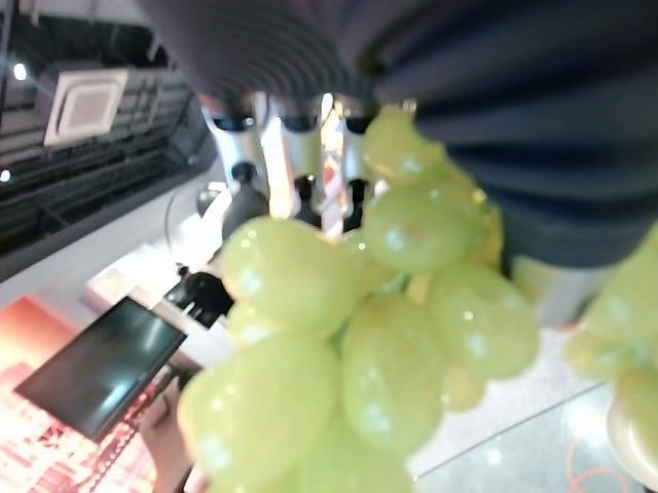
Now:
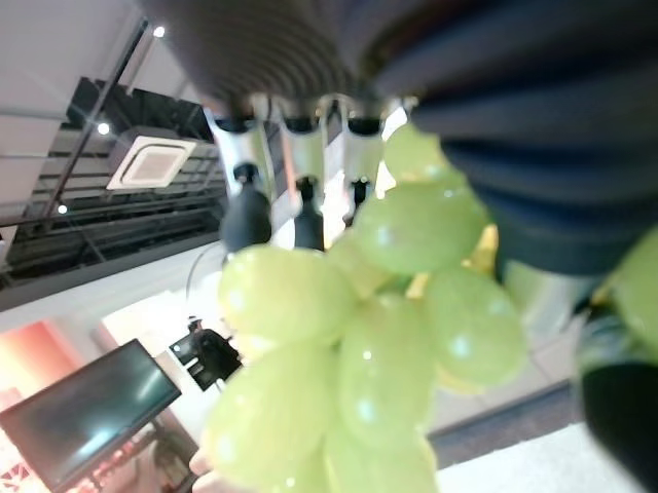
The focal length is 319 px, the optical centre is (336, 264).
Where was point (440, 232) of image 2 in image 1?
moved
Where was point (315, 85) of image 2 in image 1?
on the gripper
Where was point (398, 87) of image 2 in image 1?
on the gripper
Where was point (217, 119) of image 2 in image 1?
on the gripper
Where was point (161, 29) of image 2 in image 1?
out of view
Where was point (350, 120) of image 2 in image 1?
on the gripper
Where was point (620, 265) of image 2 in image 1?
on the gripper
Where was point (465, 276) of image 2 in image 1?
moved
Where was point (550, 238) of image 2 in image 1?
on the gripper
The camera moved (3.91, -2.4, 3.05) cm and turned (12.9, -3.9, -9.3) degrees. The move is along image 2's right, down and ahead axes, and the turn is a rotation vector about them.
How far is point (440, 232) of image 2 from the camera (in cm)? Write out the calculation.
In image 1: it moved, so can't triangulate
Depth ≈ 7.7 cm
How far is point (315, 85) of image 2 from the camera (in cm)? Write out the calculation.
In image 1: it moves with the camera, so can't triangulate
Depth ≈ 8.0 cm
